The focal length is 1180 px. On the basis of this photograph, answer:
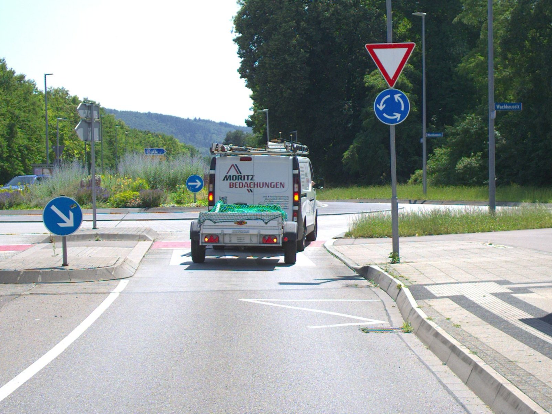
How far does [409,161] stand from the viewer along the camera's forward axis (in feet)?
253

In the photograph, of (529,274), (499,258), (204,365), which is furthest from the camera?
(499,258)

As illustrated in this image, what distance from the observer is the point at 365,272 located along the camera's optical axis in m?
19.1

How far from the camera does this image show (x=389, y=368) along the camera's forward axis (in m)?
9.95

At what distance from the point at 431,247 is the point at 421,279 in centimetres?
755

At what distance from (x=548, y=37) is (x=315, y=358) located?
5446 centimetres

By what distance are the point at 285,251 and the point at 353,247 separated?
4.77 m

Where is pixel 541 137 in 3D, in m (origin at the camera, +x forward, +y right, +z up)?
(64.35, 14.48, 3.76)

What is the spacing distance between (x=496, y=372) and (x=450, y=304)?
4.59 meters

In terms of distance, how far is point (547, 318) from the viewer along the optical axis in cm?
1155

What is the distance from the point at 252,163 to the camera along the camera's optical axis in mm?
22663

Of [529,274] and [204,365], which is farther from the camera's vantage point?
[529,274]

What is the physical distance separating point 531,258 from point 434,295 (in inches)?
202

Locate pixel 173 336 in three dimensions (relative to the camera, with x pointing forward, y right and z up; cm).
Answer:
(1174, -102, -128)

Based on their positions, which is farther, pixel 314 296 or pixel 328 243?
pixel 328 243

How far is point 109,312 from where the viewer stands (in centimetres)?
1355

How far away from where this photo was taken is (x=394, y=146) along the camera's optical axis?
7804 cm

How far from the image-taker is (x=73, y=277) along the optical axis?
1709 centimetres

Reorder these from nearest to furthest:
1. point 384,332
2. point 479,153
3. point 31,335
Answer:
point 31,335 → point 384,332 → point 479,153

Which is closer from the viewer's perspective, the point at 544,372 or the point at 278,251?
the point at 544,372

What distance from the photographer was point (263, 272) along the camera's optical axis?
19003 millimetres

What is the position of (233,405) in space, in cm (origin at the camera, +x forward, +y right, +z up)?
(805, -29, -134)

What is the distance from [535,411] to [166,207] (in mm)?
31428
